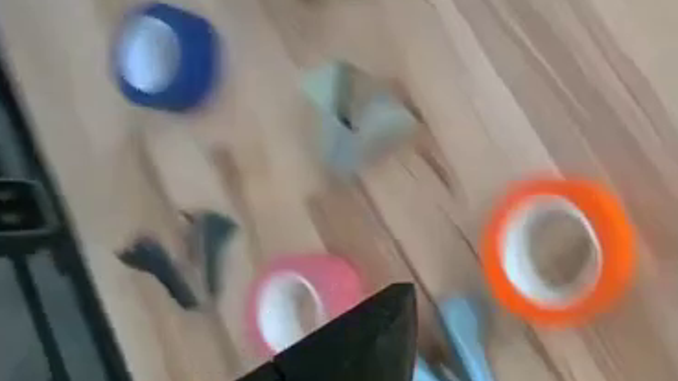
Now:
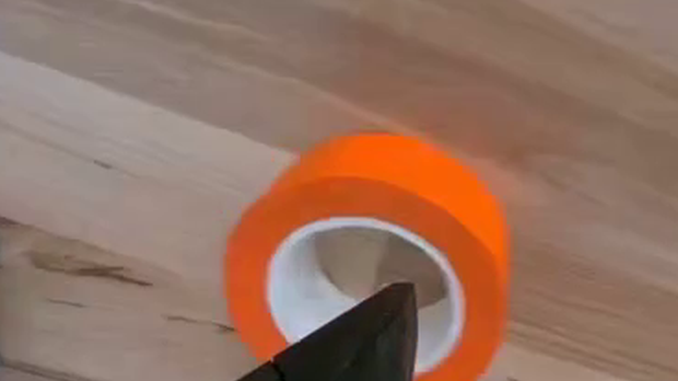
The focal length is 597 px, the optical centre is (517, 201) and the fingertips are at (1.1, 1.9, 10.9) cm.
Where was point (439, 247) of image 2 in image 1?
[598, 235]
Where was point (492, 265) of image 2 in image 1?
[621, 253]
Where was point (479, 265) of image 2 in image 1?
[615, 251]
